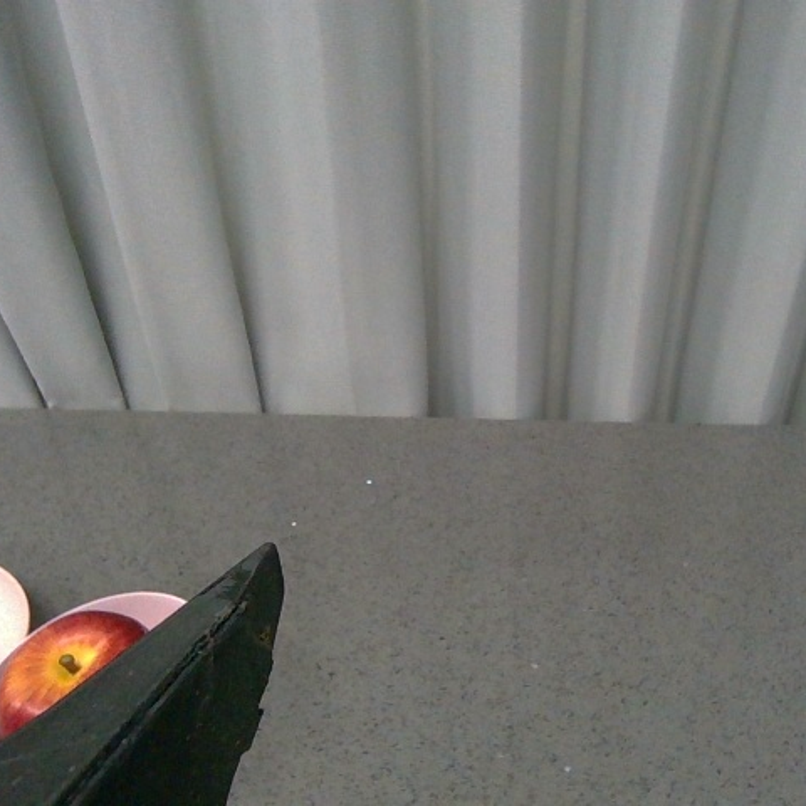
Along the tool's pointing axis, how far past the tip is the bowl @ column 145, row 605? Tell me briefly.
Roughly 22.7 centimetres.
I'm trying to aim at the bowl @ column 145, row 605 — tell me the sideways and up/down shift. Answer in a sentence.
Slide 22.6 centimetres left and 24.8 centimetres down.
